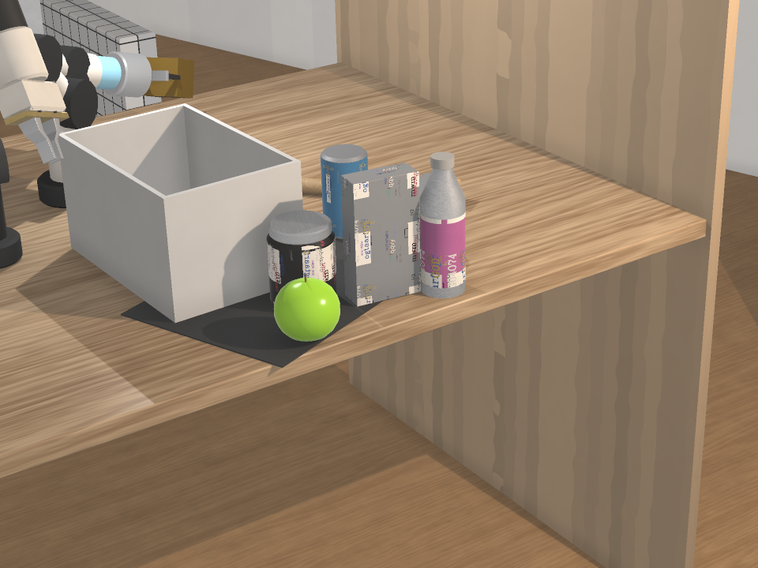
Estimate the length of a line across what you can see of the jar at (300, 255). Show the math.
Actual span ≈ 8.6 cm
Endpoints: (267, 258), (335, 253)
Span in the image = √((335 - 267)² + (258 - 253)²) = 68 px
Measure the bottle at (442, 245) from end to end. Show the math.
Actual span ≈ 19.2 cm
Endpoints: (442, 151), (442, 297)
Span in the image = 297 - 151 = 146 px
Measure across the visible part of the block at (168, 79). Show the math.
Actual span ≈ 6.5 cm
Endpoints: (168, 97), (169, 58)
Span in the image = √((169 - 168)² + (97 - 58)²) = 39 px
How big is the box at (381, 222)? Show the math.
Actual span ≈ 17.5 cm
Endpoints: (379, 167), (384, 300)
Span in the image = √((384 - 379)² + (300 - 167)²) = 133 px
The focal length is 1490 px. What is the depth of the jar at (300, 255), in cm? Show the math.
Depth = focal length · actual span / span in the image = 1490 · 8.6 / 68 = 188.4 cm
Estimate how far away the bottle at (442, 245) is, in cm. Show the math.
Depth = focal length · actual span / span in the image = 1490 · 19.2 / 146 = 195.9 cm
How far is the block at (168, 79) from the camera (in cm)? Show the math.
Depth = focal length · actual span / span in the image = 1490 · 6.5 / 39 = 248.3 cm
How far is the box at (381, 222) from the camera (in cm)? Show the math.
Depth = focal length · actual span / span in the image = 1490 · 17.5 / 133 = 196.1 cm
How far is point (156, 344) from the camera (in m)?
1.846
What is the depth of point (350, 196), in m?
1.865
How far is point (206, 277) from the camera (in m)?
1.898
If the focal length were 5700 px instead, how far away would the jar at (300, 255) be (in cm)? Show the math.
Depth = focal length · actual span / span in the image = 5700 · 8.6 / 68 = 720.9 cm
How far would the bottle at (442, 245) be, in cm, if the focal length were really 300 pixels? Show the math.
Depth = focal length · actual span / span in the image = 300 · 19.2 / 146 = 39.5 cm
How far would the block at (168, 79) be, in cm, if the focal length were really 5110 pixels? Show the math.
Depth = focal length · actual span / span in the image = 5110 · 6.5 / 39 = 851.7 cm
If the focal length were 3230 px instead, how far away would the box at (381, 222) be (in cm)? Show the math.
Depth = focal length · actual span / span in the image = 3230 · 17.5 / 133 = 425.0 cm
